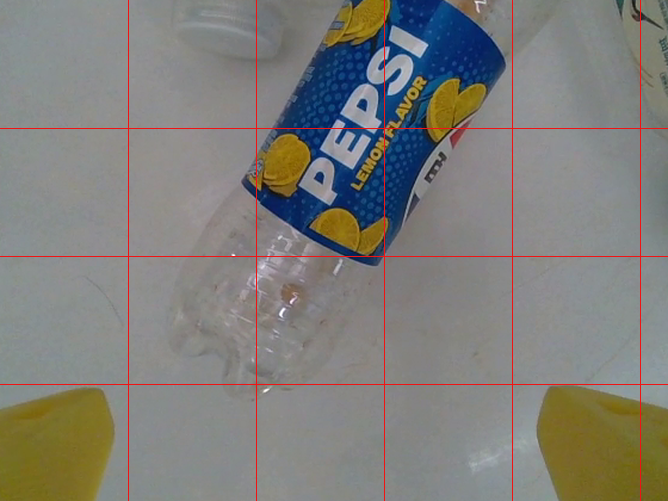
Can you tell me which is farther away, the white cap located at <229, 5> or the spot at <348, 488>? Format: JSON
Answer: {"value": "spot at <348, 488>"}
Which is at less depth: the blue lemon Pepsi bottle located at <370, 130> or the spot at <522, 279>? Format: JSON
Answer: {"value": "blue lemon Pepsi bottle located at <370, 130>"}
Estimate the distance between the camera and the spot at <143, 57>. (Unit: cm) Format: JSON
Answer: {"value_cm": 20.0}
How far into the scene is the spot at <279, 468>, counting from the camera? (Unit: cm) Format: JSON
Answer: {"value_cm": 22.1}
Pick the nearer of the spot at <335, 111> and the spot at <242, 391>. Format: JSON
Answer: {"value": "spot at <335, 111>"}
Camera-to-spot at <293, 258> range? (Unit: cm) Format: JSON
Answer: {"value_cm": 14.6}
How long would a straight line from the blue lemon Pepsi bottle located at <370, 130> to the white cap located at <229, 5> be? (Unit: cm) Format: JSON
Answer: {"value_cm": 6.6}
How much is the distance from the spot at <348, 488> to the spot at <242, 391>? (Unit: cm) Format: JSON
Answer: {"value_cm": 8.8}
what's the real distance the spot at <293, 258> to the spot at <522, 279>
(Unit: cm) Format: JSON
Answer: {"value_cm": 10.1}
